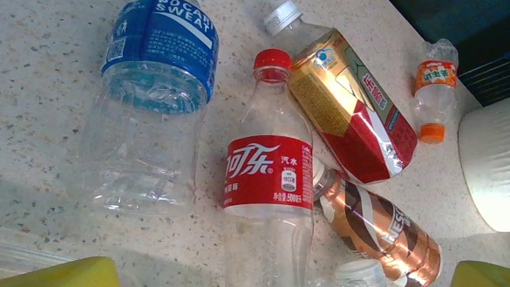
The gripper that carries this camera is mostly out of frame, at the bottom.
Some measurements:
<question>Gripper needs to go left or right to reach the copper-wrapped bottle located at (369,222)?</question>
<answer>Right.</answer>
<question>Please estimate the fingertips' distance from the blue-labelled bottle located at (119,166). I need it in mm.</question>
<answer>103 millimetres.</answer>
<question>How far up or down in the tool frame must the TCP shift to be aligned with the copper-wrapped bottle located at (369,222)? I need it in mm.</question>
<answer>Down: 108 millimetres.</answer>
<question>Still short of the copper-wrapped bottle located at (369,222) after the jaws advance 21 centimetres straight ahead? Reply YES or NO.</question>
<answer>NO.</answer>
